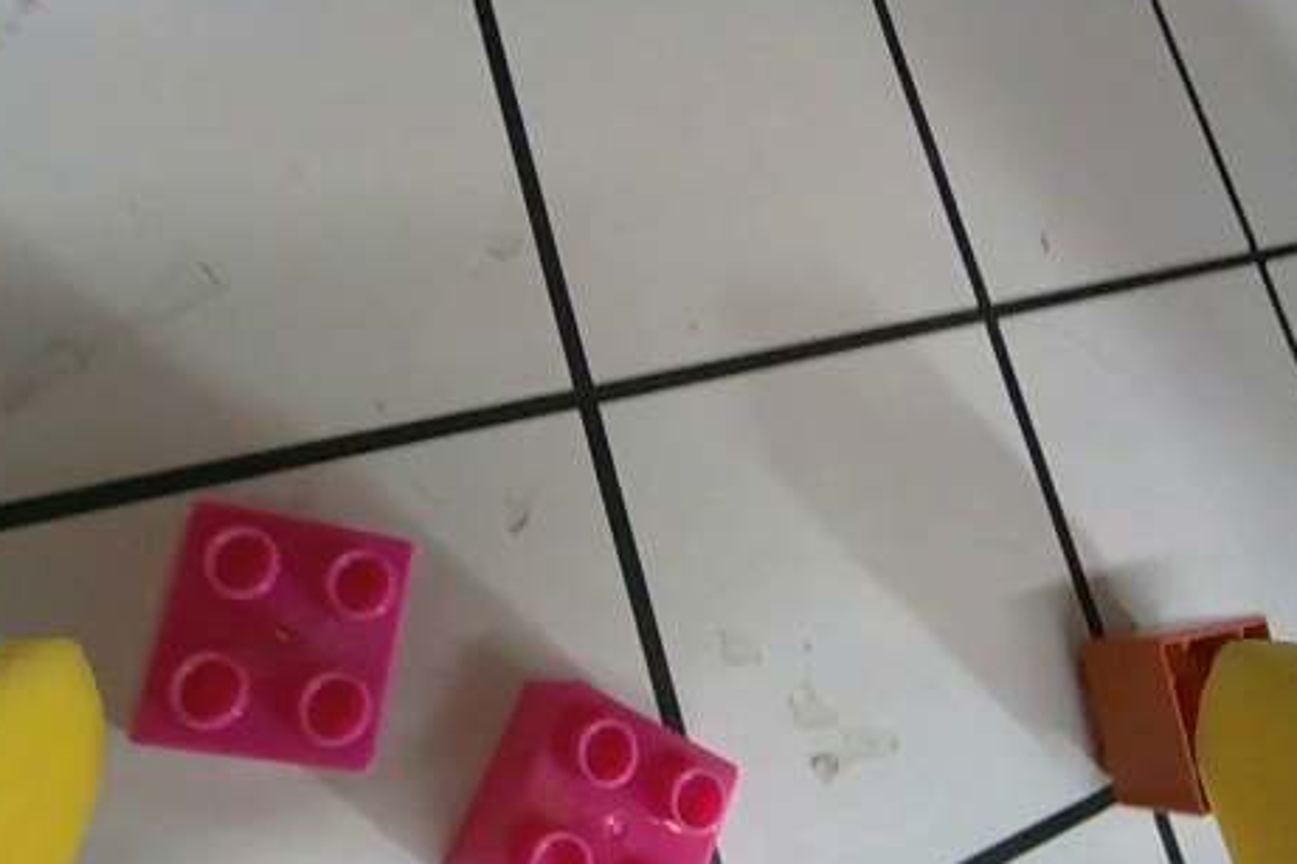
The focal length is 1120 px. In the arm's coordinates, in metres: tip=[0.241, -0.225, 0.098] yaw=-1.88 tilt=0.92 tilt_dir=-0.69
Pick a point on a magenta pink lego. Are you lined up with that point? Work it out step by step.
Magenta pink lego: pixel (277, 643)
Going straight down, the gripper lands at: (383, 705)
Offset right in the image: about -0.020 m
Offset up in the image: about 0.008 m
Image right, in the arm's axes = (cos(yaw), sin(yaw)) = (cos(-1.88), sin(-1.88)) = (-0.304, -0.953)
Image up, in the arm's axes = (-sin(yaw), cos(yaw)) = (0.953, -0.304)
Move = offset right * image right + offset up * image up = -0.020 * (-0.304, -0.953) + 0.008 * (0.953, -0.304) = (0.014, 0.017) m
New position = tip + move = (0.241, -0.225) + (0.014, 0.017) = (0.255, -0.208) m
Distance to move = sqrt(0.014^2 + 0.017^2) = 0.022 m
Lined up (within 0.02 m)? 0.022 >= 0.02, so no
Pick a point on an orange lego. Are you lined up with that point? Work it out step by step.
Orange lego: pixel (1146, 679)
Going straight down, the gripper lands at: (383, 705)
Offset right in the image: about 0.141 m
Offset up in the image: about 0.006 m
Image right, in the arm's axes = (cos(yaw), sin(yaw)) = (cos(-1.88), sin(-1.88)) = (-0.304, -0.953)
Image up, in the arm's axes = (-sin(yaw), cos(yaw)) = (0.953, -0.304)
Move = offset right * image right + offset up * image up = 0.141 * (-0.304, -0.953) + 0.006 * (0.953, -0.304) = (-0.037, -0.136) m
New position = tip + move = (0.241, -0.225) + (-0.037, -0.136) = (0.204, -0.361) m
Distance to move = sqrt((-0.037)^2 + (-0.136)^2) = 0.141 m
Lined up (within 0.02 m)? 0.141 >= 0.02, so no
